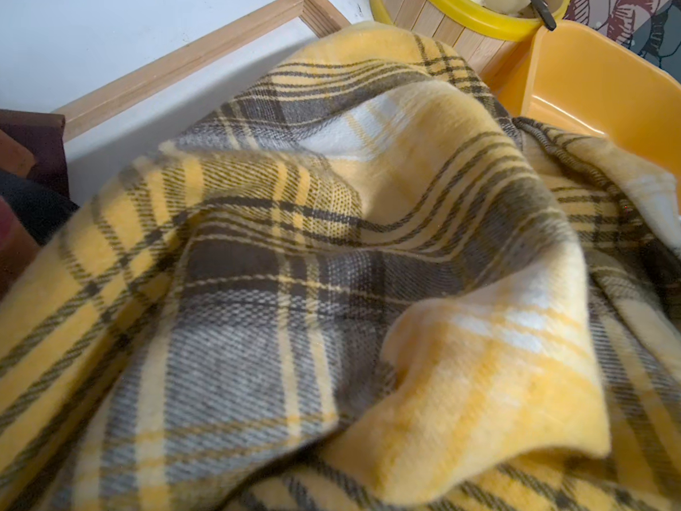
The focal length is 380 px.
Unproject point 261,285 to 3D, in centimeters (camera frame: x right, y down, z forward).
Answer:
(-1.8, 0.6, 8.5)

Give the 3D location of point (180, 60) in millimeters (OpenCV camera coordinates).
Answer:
(-114, -129, 266)

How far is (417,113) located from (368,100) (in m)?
0.02

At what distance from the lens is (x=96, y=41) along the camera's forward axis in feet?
0.86

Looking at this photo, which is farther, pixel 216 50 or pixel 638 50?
pixel 638 50

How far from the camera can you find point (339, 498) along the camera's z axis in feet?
0.21

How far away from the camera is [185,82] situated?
0.885ft

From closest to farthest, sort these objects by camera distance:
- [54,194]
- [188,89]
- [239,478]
[239,478] → [54,194] → [188,89]

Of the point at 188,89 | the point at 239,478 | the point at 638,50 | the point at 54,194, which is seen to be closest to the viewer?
the point at 239,478

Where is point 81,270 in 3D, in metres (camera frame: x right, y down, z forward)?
(-0.060, 0.003, 0.086)

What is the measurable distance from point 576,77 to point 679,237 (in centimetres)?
27.9

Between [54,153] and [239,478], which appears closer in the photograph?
[239,478]

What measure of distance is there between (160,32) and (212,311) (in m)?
0.28

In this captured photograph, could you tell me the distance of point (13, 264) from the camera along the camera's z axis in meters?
0.13

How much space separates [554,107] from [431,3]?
6.26 inches

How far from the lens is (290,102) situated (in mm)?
142

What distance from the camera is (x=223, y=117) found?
13.2 centimetres

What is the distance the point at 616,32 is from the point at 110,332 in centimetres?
58.2

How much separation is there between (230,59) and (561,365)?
29.4 cm

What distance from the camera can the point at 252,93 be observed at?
0.14 metres

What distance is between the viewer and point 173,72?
0.863 feet

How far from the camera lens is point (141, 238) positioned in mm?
93

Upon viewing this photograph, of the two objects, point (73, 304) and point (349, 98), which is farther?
point (349, 98)
